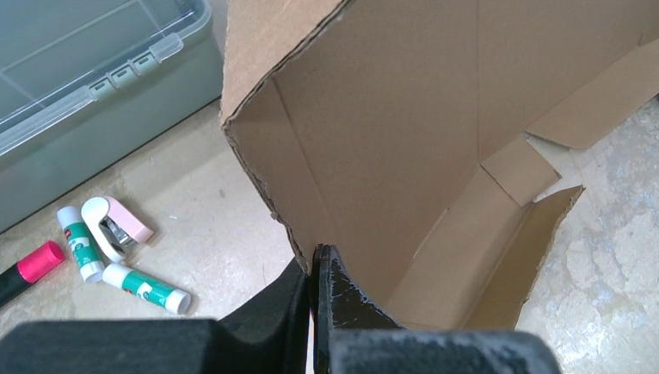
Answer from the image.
The estimated depth of the spot at pixel (95,309) from the camera is 35 centimeters.
Comparing the spot at pixel (365,298) and the spot at pixel (553,239), the more distant object is the spot at pixel (553,239).
In camera coordinates, the spot at pixel (406,22) has a depth of 18 centimeters.
Along the camera's viewing axis, the spot at pixel (61,155) is 34 centimeters out.
Along the camera's viewing axis, the spot at pixel (392,14) is 17 centimeters out.
The distance between the lens and the spot at pixel (485,258) is 32 centimeters.
The actual distance between the spot at pixel (392,14) and the spot at pixel (61,155) is close to 33 centimeters.
